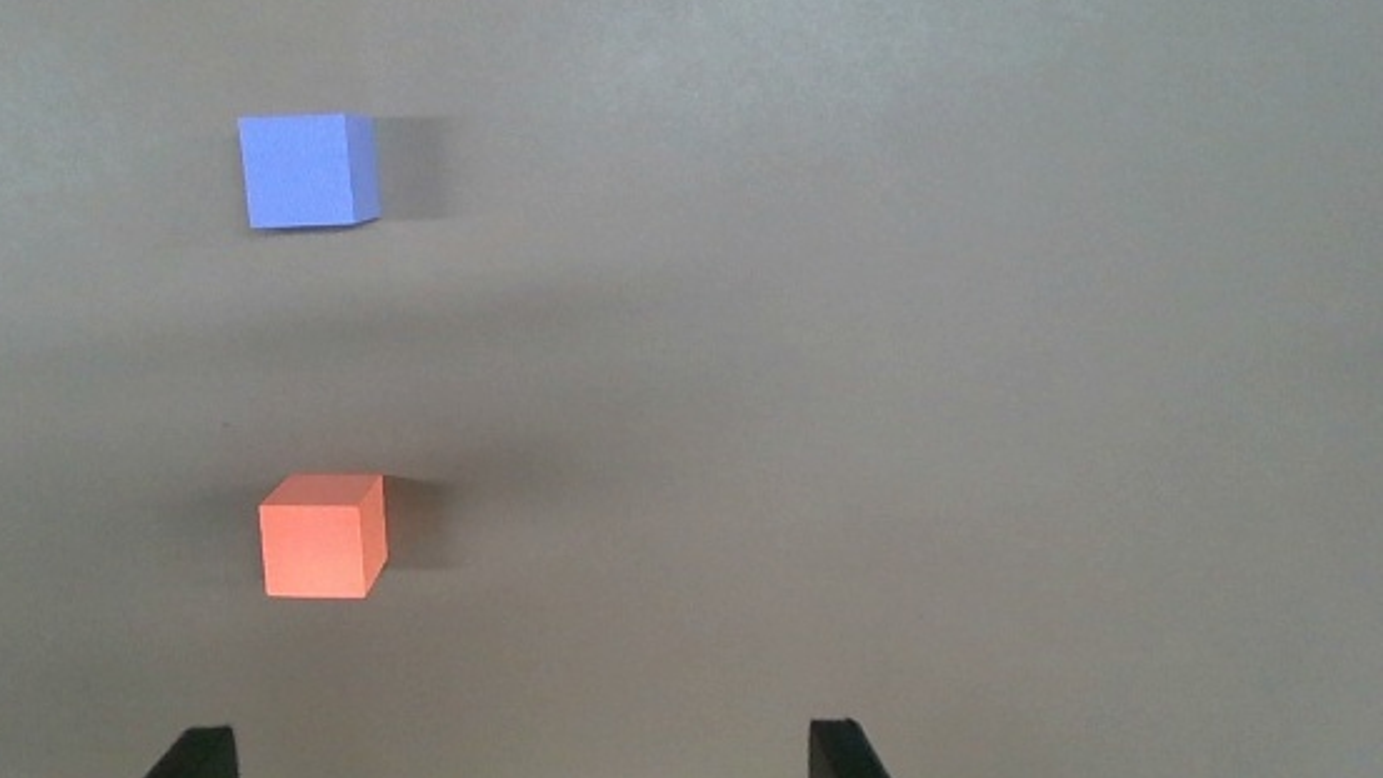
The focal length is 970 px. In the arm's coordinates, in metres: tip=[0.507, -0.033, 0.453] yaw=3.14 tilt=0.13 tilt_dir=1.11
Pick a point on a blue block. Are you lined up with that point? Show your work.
Blue block: pixel (308, 163)
Where the gripper would land: (606, 313)
Error right in the picture ≈ -0.161 m
Error up in the picture ≈ 0.095 m
Picture right, in the arm's axes = (cos(yaw), sin(yaw)) = (cos(3.14), sin(3.14)) = (-1.000, 0.002)
Picture up, in the arm's axes = (-sin(yaw), cos(yaw)) = (-0.002, -1.000)
Move = error right × picture right + error up × picture up = -0.161 × (-1.000, 0.002) + 0.095 × (-0.002, -1.000) = (0.161, -0.095) m
Goal = tip + move = (0.507, -0.033) + (0.161, -0.095) = (0.668, -0.128) m
Distance to move = √(0.161² + (-0.095)²) = 0.187 m
Lined up (within 0.02 m)? 0.187 ≥ 0.02, so no
